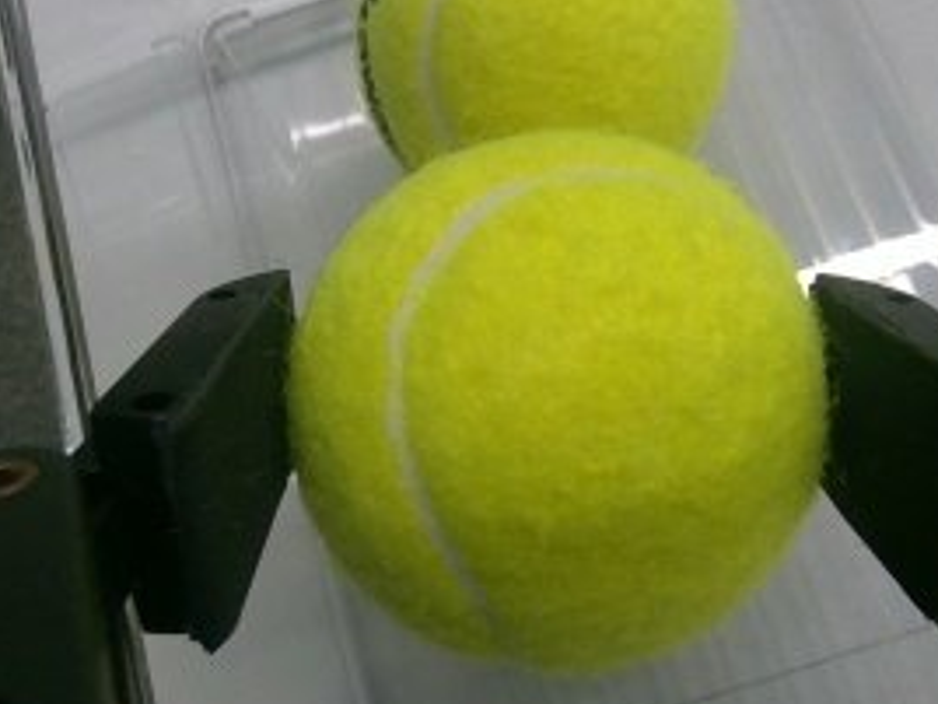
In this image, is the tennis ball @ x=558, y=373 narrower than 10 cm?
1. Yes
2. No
1.
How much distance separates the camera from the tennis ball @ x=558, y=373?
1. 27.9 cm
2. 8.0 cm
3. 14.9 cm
2.
